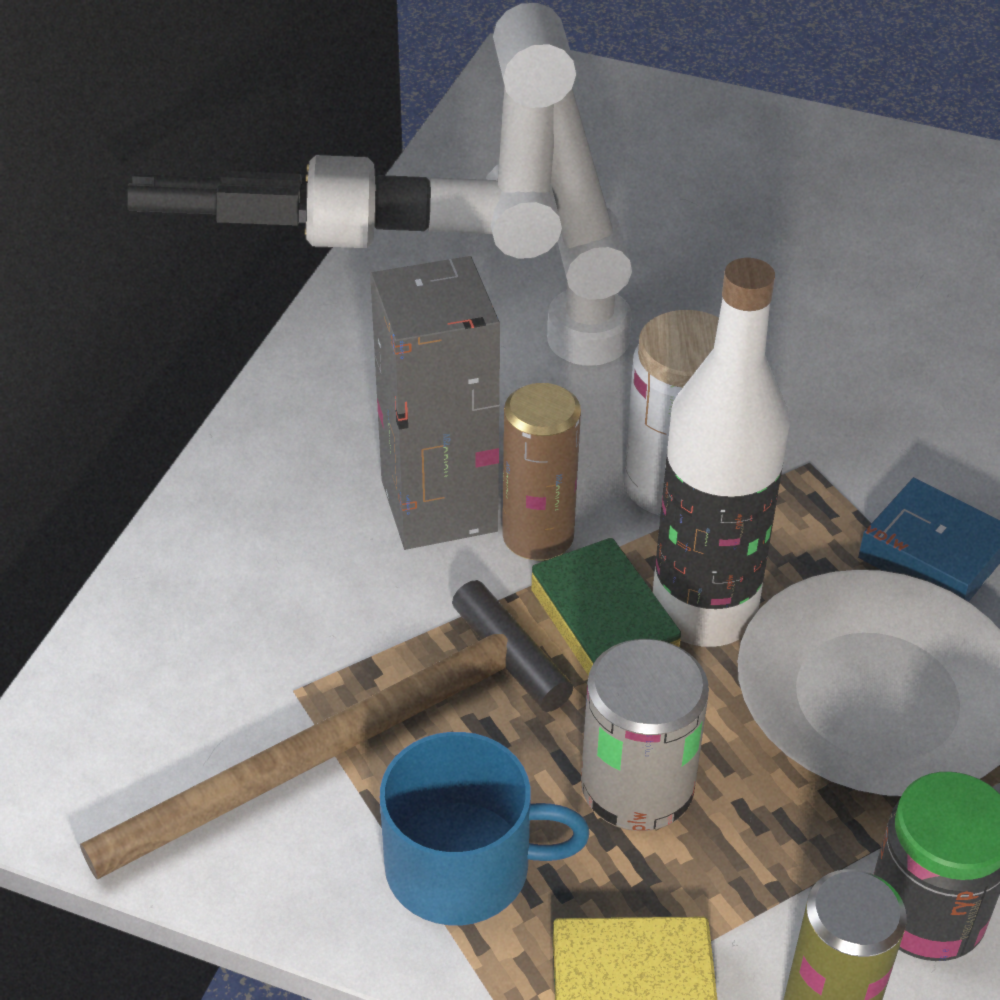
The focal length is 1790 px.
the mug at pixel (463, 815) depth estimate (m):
1.15
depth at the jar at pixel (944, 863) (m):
1.02
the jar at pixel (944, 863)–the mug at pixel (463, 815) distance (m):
0.31
